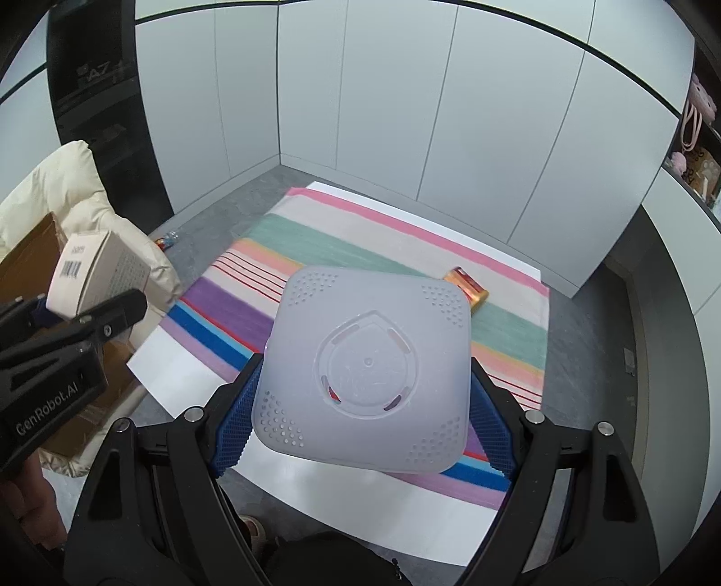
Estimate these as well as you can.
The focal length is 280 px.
<question>The point at column 170, row 268 or the point at column 534, row 254: which one is farther away from the camera?
[A] the point at column 170, row 268
[B] the point at column 534, row 254</question>
<answer>[B] the point at column 534, row 254</answer>
<question>Is the point at column 267, row 225 farther from the camera than the point at column 506, row 380, or is it the other way around?
[A] the point at column 506, row 380
[B] the point at column 267, row 225</question>
<answer>[B] the point at column 267, row 225</answer>
<question>Find the distance between the point at column 419, row 492 and the camera.
[A] 9.7 in
[B] 16.2 in
[C] 27.1 in</question>
<answer>[A] 9.7 in</answer>
<question>Work out how far the point at column 170, row 268 is from the point at column 457, row 268.
[A] 32.1 in
[B] 18.0 in</question>
<answer>[B] 18.0 in</answer>
<question>Which is the closer of the two, the point at column 457, row 268 or the point at column 272, row 97?
[A] the point at column 457, row 268
[B] the point at column 272, row 97</question>
<answer>[A] the point at column 457, row 268</answer>
<question>distance the point at column 267, row 225 and the point at column 534, row 254
[A] 82.3 in
[B] 44.4 in</question>
<answer>[B] 44.4 in</answer>
